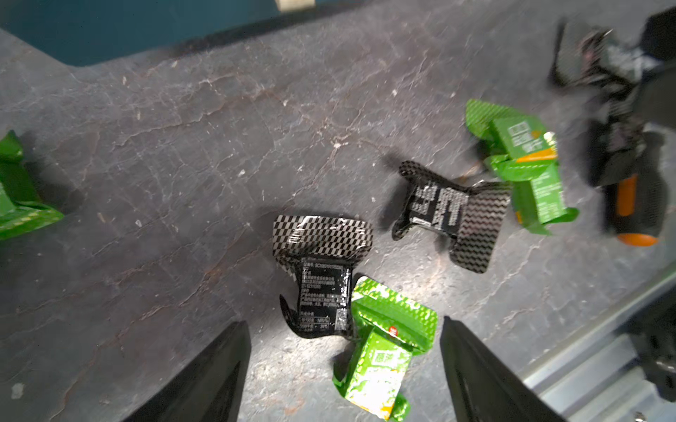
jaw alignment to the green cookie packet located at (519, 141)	13.2 cm right; 4.8 cm up
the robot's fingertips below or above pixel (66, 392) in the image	above
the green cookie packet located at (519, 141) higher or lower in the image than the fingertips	higher
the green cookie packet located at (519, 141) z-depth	17.4 cm
